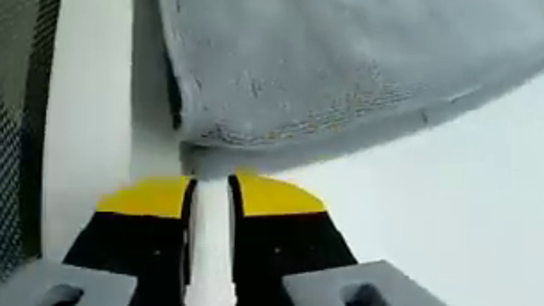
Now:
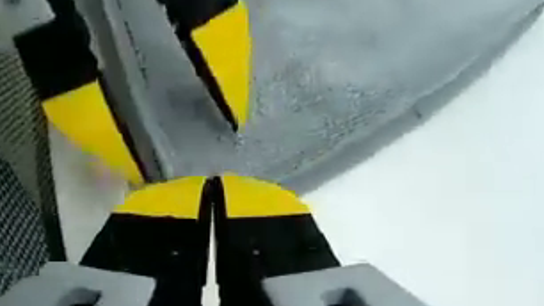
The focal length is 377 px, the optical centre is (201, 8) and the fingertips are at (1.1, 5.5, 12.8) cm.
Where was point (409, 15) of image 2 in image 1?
[436, 24]
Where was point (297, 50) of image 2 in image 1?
[331, 19]
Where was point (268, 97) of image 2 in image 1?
[296, 53]
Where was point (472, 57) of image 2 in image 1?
[480, 84]
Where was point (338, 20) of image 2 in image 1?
[372, 5]
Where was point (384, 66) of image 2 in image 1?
[407, 62]
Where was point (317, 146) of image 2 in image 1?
[335, 116]
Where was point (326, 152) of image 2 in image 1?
[342, 124]
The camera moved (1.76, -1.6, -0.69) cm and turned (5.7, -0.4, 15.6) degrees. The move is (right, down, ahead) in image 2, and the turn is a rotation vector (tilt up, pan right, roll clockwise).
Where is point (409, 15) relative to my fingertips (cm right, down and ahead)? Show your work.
In image 1: (436, 24)
Lens distortion: too large to triangulate
Depth by eye ≈ 20.5 cm
Right of the camera ≈ 12.7 cm
Down from the camera ≈ 0.4 cm
From the fingertips = (right, down, depth) − fingertips = (12.7, 0.4, 20.5) − (1.1, 5.5, 12.8) = (11.6, -5.1, 7.7) cm
Would the fingertips close on that exact spot? no
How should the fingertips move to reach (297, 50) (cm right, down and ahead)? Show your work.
In image 1: (331, 19)
Lens distortion: small
With the camera's turn undone = (331, 19) rotated by (-5.7, 0.4, -15.6) degrees = (338, 20)
Disparity in x = 338 − 297 = 41 px
Pixels from centre = 338 − 201 = 137 px
Depth = (focal length × move right − pixels from centre × move ahead) ÷ disparity = (377 × 1.76 − 137 × (-0.69)) ÷ 41 = (663.52 − (-94.53)) ÷ 41 = 758.05 ÷ 41 = 18.5 cm
Right of the camera ≈ 4.9 cm
Down from the camera ≈ 2.1 cm
From the fingertips = (right, down, depth) − fingertips = (4.9, 2.1, 18.5) − (1.1, 5.5, 12.8) = (3.8, -3.4, 5.7) cm
Would the fingertips close on that exact spot? no
